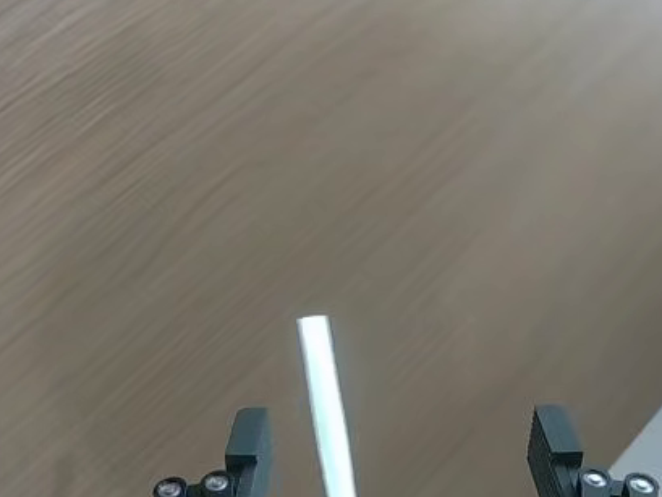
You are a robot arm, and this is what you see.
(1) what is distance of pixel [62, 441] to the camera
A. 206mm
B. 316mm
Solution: B
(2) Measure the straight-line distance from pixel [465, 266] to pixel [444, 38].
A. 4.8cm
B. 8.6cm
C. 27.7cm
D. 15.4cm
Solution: D
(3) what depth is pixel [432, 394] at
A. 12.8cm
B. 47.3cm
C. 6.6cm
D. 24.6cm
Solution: B
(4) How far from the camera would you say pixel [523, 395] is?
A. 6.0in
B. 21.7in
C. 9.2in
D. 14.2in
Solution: B
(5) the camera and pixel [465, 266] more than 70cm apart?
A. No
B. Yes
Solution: A
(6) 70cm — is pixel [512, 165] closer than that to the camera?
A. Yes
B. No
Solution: A
